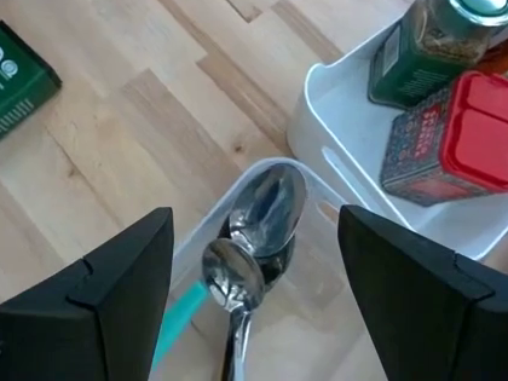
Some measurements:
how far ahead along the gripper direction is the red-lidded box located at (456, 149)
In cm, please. 10.7
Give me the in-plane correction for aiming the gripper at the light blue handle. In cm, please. left 4.0, down 10.6
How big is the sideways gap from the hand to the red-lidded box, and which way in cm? right 11.4
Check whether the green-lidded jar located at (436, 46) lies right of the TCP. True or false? True.
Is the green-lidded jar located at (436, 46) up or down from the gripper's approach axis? up
